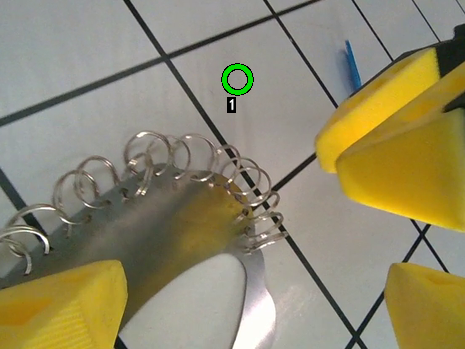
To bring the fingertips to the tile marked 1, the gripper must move 1 centimeter to the left, 2 centimeters up and 14 centimeters forward.
